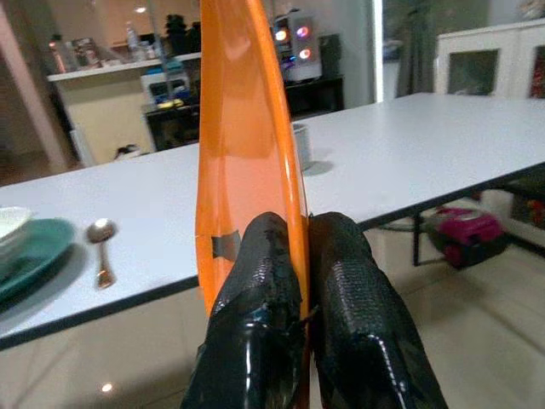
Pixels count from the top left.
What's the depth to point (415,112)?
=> 89.6 cm, roughly.
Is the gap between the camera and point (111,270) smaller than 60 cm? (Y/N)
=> Y.
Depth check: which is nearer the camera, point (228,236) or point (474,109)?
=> It looks like point (228,236) is nearer.
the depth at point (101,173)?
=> 83.1 cm or so.
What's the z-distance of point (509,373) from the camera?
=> Roughly 89.0 cm from the viewpoint.
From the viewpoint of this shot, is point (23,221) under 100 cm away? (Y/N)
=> Y.
